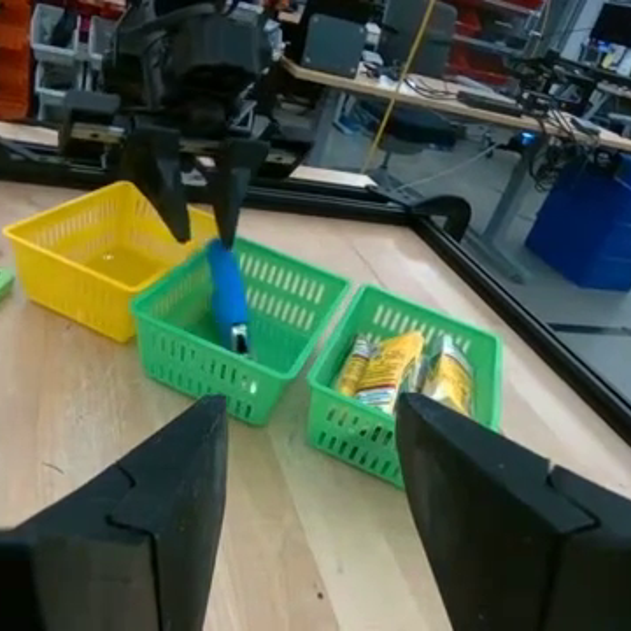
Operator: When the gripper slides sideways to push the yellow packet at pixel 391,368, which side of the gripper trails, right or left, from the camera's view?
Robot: left
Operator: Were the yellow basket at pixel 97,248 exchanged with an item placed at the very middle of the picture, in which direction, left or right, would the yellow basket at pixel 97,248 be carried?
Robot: right
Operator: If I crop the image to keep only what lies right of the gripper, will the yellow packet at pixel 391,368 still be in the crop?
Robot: yes
